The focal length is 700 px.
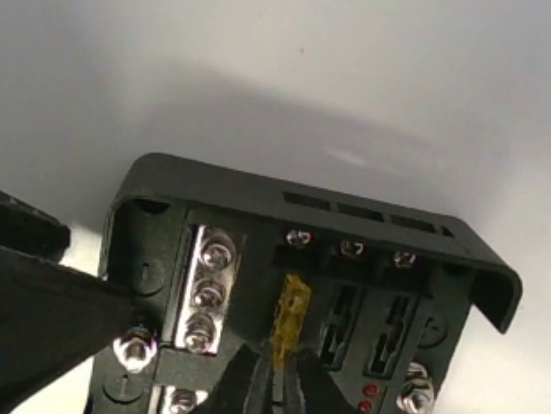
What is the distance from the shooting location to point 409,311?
6.10 inches

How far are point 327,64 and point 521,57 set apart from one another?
0.149ft

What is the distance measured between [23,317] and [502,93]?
0.384 feet

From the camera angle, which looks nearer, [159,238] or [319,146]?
[159,238]

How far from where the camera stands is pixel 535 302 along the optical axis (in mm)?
185

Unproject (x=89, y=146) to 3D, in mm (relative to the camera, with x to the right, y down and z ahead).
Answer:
(-43, -14, 166)

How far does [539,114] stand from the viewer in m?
0.17

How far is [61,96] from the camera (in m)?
0.16

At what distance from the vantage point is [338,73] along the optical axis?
16.4 centimetres

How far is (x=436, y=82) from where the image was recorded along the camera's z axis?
0.543 ft

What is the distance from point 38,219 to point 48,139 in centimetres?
2.0

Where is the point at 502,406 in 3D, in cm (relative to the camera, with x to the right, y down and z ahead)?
(6.5, 5.7, 19.5)

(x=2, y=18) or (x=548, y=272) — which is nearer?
(x=2, y=18)

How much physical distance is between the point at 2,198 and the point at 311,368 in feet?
0.25

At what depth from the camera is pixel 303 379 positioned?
11.6cm

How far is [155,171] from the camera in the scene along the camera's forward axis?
0.15m

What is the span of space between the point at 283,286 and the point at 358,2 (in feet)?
0.21

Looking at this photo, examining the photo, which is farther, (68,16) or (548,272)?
(548,272)

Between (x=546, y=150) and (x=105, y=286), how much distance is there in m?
0.11

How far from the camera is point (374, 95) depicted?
16.6 centimetres

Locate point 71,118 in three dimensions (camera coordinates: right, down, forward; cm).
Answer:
(-4.7, -2.0, 16.3)
